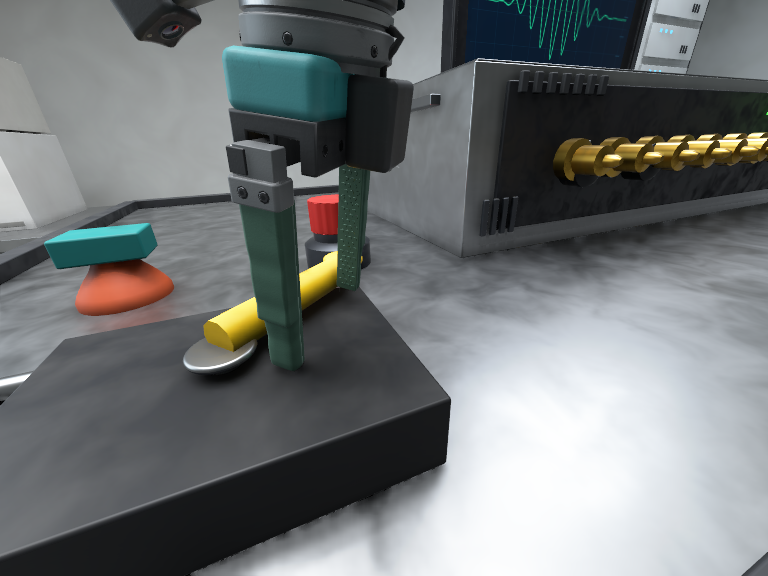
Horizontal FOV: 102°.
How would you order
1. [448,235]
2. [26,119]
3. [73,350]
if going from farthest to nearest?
[26,119], [448,235], [73,350]

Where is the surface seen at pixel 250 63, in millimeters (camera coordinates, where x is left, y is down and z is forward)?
(47, -78, 108)

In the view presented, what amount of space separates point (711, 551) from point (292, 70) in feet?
0.859

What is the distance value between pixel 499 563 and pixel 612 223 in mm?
658

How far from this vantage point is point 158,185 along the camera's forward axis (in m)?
2.277

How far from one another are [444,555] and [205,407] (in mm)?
133

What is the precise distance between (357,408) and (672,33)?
3.660 metres

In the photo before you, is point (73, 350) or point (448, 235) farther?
point (448, 235)

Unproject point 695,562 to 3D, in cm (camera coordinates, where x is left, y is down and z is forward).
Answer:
(-13.5, 11.9, 13.4)

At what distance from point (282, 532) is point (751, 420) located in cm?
29.1

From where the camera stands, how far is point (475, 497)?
161mm

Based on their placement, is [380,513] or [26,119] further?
[26,119]

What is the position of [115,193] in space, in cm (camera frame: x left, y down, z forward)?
(191.7, -67.5, 220.2)

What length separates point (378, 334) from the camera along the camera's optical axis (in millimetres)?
212

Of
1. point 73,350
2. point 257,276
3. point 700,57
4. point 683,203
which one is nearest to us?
point 257,276

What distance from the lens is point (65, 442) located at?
0.140 metres

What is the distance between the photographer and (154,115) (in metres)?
2.122

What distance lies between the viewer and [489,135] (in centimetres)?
42.9

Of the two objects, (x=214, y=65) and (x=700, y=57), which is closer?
(x=214, y=65)

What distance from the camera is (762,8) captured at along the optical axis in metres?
2.642

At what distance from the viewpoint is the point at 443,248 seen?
0.534m

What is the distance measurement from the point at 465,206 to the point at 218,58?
8.408 feet

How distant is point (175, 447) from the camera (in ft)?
0.446
